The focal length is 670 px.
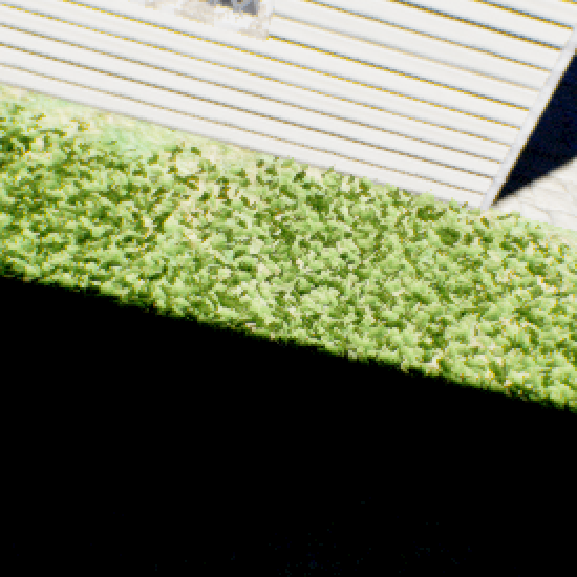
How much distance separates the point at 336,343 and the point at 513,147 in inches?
94.7

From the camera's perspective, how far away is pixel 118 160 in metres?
5.09

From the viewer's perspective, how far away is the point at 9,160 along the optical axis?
476cm

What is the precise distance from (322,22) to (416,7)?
682 mm

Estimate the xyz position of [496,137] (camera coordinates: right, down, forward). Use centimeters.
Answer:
(167, -121, 529)

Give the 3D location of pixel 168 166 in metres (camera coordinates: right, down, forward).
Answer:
(-0.92, -0.95, 5.23)

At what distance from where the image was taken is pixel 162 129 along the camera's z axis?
5.58 meters

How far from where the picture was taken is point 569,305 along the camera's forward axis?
5151 millimetres

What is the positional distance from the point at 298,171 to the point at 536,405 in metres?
2.66

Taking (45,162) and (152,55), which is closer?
(45,162)

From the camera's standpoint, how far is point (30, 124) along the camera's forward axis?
5181 mm

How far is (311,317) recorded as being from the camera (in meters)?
4.37

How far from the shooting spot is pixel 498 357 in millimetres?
4495

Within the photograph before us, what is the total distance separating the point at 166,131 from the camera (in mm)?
5571

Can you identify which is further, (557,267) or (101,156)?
(557,267)

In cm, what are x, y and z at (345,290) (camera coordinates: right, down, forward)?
(40, 1, 461)

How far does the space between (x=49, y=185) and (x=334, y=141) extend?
88.3 inches

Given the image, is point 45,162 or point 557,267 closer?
point 45,162

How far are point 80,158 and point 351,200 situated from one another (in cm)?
210

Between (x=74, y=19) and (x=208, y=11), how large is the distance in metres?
1.03

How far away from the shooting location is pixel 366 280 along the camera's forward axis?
4.76 m
